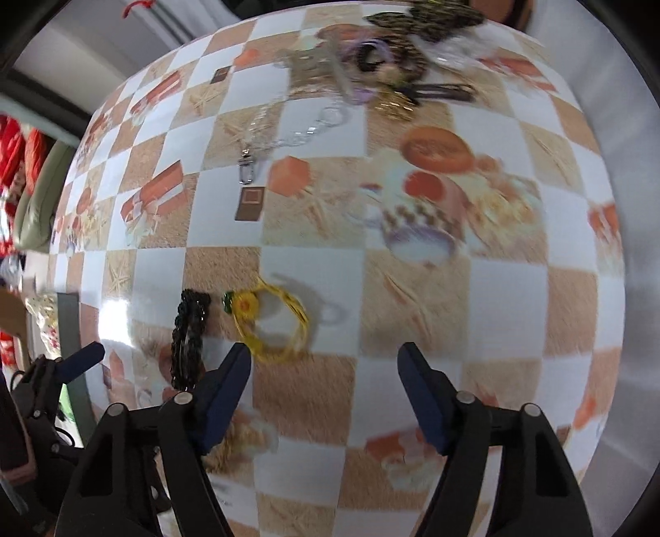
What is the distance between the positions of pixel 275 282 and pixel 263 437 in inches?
4.33

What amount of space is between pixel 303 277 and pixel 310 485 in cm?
15.2

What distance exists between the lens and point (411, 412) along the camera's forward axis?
0.137m

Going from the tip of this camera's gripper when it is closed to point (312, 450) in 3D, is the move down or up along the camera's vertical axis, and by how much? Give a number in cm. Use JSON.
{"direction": "down", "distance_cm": 7.7}

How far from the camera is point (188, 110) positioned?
0.191m

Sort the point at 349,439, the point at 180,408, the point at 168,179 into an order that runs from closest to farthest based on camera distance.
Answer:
the point at 180,408, the point at 349,439, the point at 168,179

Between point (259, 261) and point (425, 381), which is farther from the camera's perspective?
point (259, 261)

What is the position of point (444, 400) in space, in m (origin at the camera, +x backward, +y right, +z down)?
(-0.071, 0.040, 0.039)

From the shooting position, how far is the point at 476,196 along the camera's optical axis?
0.138m

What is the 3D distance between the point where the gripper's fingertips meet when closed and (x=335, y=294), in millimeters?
37

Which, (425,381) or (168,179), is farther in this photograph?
(168,179)

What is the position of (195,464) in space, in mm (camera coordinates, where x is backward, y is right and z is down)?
(-47, -33, 47)

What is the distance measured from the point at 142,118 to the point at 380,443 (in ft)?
1.361

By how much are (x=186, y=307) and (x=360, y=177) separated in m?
0.151

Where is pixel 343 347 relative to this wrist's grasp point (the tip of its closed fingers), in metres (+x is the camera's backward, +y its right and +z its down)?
(-0.018, 0.011, 0.002)

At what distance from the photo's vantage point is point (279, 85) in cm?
17.2

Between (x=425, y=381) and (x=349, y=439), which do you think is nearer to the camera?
(x=425, y=381)

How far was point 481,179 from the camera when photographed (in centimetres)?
13.8

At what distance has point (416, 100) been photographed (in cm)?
14.9

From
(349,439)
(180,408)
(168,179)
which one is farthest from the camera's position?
(168,179)

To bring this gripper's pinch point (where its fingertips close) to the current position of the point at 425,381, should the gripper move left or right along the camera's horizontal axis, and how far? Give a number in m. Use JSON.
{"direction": "right", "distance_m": 0.036}

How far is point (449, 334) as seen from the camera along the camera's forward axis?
0.448 feet

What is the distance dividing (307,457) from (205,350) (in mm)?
105

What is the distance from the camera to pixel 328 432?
0.145 metres

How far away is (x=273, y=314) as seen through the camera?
15.7cm

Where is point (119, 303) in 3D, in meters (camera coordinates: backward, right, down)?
(-0.188, -0.199, 0.020)
